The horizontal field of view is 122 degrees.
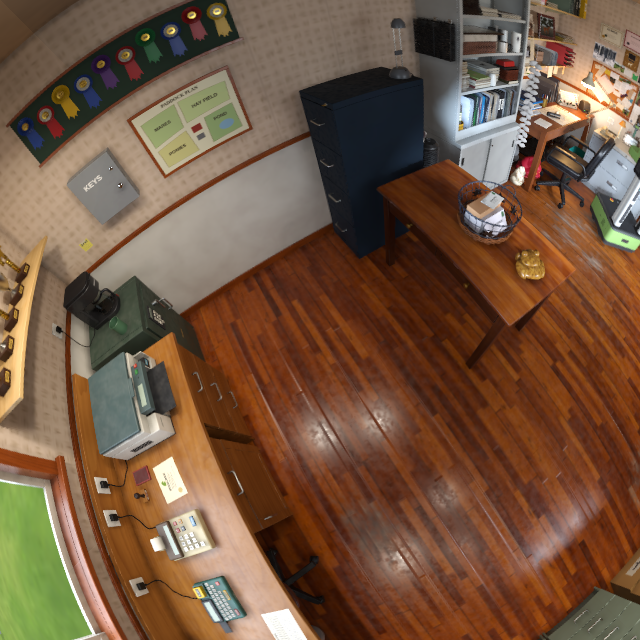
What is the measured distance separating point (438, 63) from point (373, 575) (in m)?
3.403

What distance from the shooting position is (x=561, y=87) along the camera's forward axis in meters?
2.035

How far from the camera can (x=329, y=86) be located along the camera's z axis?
4.588 ft

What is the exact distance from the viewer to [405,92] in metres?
1.344

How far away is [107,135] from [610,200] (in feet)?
13.882

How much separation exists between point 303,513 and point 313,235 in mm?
2177

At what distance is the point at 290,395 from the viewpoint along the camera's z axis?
2.003 metres

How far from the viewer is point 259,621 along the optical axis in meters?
0.768

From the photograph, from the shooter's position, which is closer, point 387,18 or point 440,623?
point 440,623

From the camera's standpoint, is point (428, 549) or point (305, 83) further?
point (305, 83)

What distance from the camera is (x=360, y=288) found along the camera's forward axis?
2.280 m

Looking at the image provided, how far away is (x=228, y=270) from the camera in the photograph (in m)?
2.386

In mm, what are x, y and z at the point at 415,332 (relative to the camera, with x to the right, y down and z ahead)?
(669, 88, 2029)

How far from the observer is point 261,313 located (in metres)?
2.356

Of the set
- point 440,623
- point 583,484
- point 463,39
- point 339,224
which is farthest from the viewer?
point 339,224

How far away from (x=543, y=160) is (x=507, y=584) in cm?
423.3

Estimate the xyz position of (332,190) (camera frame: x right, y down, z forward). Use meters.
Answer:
(0.090, -0.936, 2.031)

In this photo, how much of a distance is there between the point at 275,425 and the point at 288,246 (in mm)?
1475

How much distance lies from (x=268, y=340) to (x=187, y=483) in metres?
1.277

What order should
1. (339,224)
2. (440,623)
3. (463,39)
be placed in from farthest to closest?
(339,224), (463,39), (440,623)

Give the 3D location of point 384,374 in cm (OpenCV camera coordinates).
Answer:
(42.9, 36.2, 194.1)

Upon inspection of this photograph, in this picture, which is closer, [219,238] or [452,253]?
[452,253]

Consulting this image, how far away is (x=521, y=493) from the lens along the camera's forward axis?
1372 millimetres
